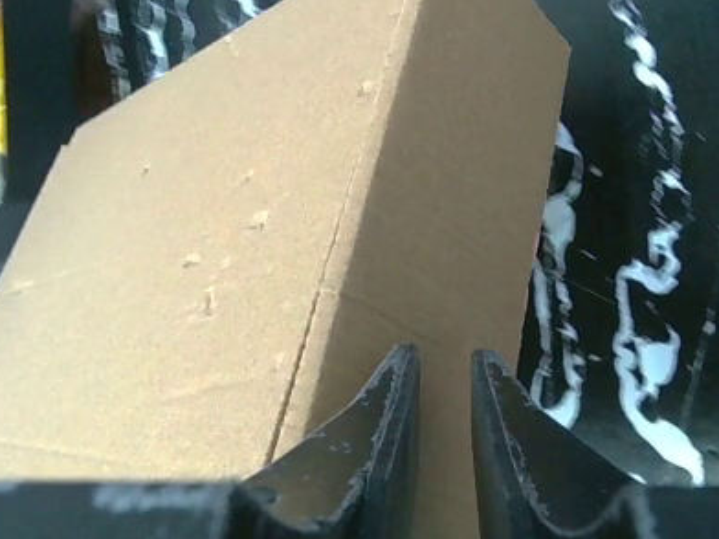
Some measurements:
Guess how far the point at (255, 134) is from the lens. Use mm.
In camera coordinates, the point at (255, 134) has a depth of 206 mm.
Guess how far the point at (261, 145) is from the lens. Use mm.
In camera coordinates, the point at (261, 145) has a depth of 200 mm.
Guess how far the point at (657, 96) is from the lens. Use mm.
In camera coordinates, the point at (657, 96) has a depth of 225 mm.
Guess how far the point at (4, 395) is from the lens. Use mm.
In camera coordinates, the point at (4, 395) has a depth of 273 mm.
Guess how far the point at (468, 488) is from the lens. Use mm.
In camera coordinates, the point at (468, 488) has a depth of 160 mm.
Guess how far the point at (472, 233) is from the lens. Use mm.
In camera coordinates, the point at (472, 233) has a depth of 172 mm.
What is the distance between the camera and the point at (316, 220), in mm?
The estimated depth of the point at (316, 220) from the camera is 163 mm.
